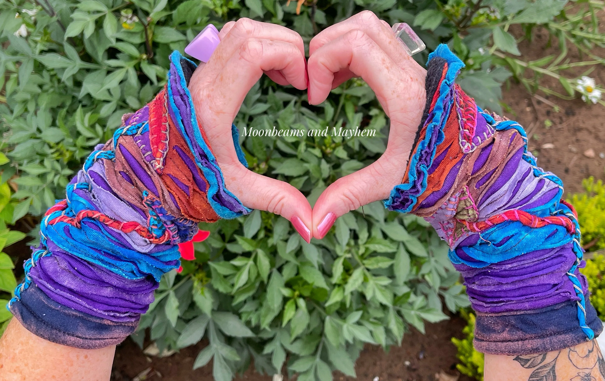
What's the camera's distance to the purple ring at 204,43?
38.0 cm
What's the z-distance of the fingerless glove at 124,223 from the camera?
34.7 cm
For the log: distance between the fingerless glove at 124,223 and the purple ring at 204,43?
15.4 cm
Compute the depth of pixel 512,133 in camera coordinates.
36.5 cm
